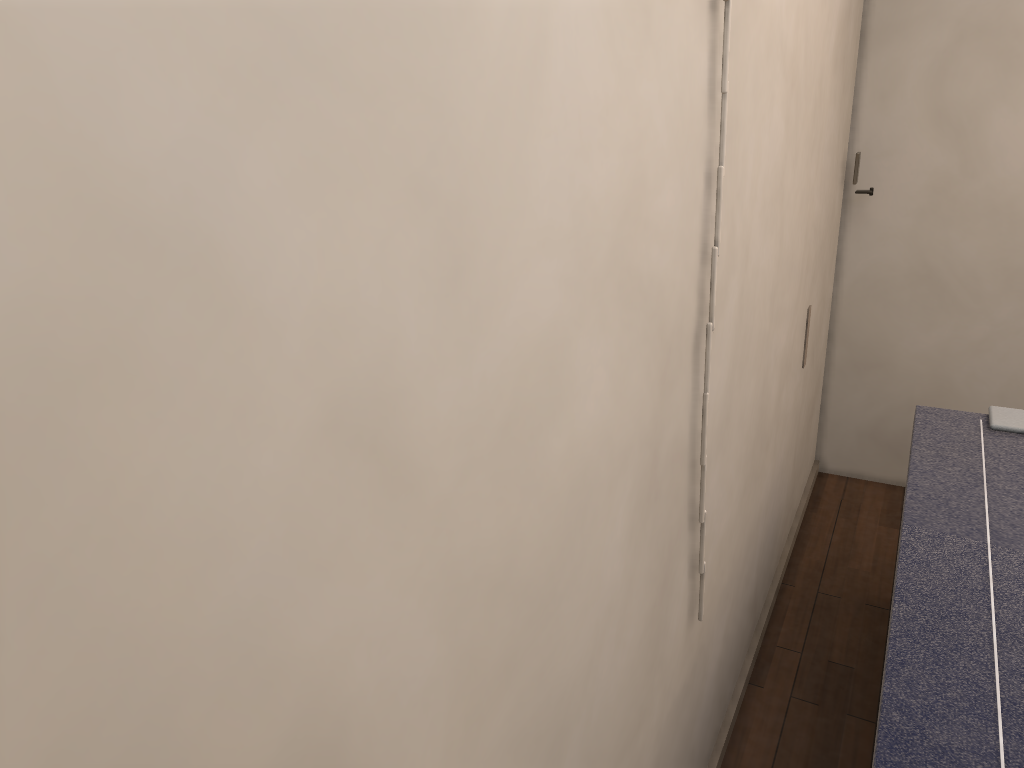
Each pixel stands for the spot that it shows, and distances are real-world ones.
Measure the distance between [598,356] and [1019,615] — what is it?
3.941 ft

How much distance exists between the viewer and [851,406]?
10.950ft

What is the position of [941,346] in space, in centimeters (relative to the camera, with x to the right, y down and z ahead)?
(178.2, -15.6, 307.0)

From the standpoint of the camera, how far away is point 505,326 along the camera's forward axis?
0.690 meters

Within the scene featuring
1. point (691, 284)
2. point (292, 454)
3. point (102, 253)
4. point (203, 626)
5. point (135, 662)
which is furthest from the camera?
point (691, 284)

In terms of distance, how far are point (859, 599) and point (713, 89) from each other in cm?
215.8

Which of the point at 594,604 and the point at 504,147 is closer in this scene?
the point at 504,147

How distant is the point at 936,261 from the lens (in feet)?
9.735

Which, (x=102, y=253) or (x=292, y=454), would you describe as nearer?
(x=102, y=253)

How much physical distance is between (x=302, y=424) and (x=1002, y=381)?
10.860 feet

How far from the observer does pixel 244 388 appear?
0.428m

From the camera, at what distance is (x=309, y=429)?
47.9 centimetres

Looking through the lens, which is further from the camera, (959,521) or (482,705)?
(959,521)

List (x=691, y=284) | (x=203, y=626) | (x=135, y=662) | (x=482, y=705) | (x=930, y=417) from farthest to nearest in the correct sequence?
(x=930, y=417)
(x=691, y=284)
(x=482, y=705)
(x=203, y=626)
(x=135, y=662)

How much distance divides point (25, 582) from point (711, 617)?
65.72 inches

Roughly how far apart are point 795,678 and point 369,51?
241.1 centimetres

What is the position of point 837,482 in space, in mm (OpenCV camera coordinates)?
(1506, 456, 3423)

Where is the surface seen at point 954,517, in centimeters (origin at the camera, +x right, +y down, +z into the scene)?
(108.9, 32.9, 182.2)

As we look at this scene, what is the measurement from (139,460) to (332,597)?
7.70 inches

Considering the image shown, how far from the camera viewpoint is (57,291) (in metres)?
0.328

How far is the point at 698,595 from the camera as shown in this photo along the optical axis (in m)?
1.609

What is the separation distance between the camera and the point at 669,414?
1216mm

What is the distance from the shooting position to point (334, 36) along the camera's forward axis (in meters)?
0.452
